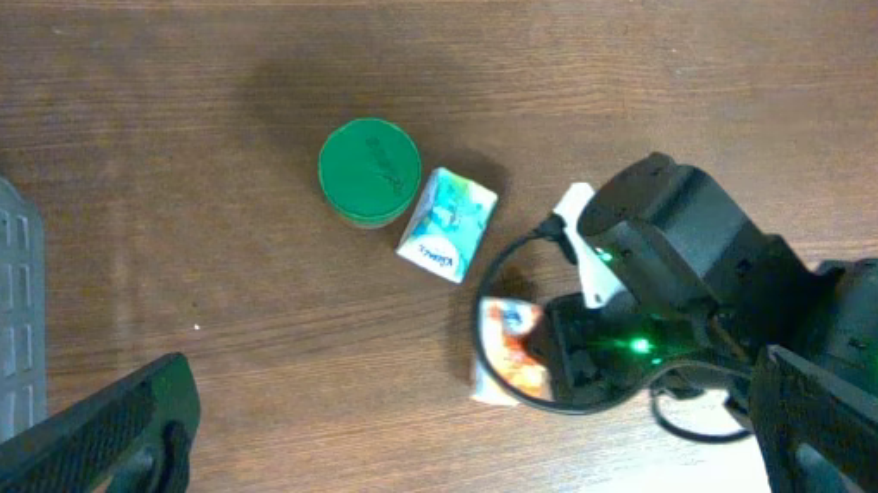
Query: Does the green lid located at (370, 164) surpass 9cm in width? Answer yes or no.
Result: No.
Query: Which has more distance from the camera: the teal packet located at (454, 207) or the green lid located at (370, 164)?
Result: teal packet
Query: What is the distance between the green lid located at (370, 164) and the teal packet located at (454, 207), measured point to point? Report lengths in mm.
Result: 84
